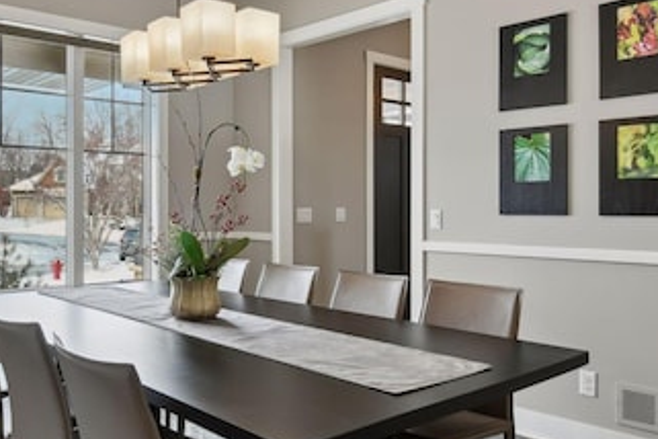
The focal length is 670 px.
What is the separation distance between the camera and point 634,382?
331 centimetres

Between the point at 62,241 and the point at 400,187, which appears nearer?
the point at 62,241

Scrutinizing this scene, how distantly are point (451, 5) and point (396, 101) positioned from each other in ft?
8.11

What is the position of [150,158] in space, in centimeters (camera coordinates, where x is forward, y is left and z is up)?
(485, 132, 45)

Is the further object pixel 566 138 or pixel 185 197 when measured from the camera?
pixel 185 197

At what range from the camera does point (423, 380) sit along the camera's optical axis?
182cm

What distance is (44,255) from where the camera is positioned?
14.0ft

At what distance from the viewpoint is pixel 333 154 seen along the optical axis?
18.4 ft

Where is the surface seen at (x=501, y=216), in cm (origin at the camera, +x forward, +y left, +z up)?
(376, -90, 2)

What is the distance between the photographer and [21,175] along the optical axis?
4.12 metres

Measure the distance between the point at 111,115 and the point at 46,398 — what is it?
3250 mm

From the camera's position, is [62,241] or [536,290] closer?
[536,290]

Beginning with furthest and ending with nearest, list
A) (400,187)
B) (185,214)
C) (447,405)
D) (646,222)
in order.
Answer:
(400,187), (185,214), (646,222), (447,405)

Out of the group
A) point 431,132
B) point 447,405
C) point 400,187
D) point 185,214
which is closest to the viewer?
point 447,405

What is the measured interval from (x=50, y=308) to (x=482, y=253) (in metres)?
2.28

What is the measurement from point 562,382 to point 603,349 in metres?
0.27

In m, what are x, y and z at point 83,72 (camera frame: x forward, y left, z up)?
(4.42, 1.69, 1.00)

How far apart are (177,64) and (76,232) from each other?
2269 mm

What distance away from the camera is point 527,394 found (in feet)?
12.1

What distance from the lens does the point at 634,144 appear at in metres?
3.29

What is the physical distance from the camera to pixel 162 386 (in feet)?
5.51

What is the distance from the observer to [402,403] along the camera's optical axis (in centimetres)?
163

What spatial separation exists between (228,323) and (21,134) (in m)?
2.43
